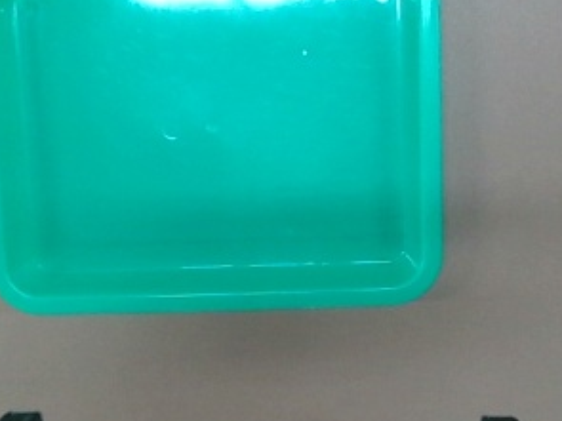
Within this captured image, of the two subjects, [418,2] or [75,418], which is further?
[75,418]

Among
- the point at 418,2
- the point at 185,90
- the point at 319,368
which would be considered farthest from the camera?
the point at 319,368

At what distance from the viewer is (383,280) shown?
1.800 ft

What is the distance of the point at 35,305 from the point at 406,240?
28.0 centimetres

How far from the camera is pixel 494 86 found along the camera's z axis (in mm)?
537

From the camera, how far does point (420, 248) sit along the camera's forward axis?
53.9 centimetres

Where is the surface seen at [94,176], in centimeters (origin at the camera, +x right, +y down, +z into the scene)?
(-14.1, -2.7, 56.5)

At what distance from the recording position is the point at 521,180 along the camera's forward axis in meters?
0.551

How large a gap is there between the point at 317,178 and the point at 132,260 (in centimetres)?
15.6

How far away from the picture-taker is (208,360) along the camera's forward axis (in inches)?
23.31

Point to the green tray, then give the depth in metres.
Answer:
(208,145), 0.556 metres

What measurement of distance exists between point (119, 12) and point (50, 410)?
0.318 meters

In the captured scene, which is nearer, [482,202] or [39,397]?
[482,202]

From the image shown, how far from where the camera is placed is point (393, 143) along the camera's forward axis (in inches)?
21.59

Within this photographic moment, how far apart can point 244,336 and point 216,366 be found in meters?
0.034

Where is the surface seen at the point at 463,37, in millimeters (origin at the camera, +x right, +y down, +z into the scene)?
(135, -128, 531)

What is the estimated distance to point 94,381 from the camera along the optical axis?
600 millimetres

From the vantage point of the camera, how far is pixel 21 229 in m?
0.564
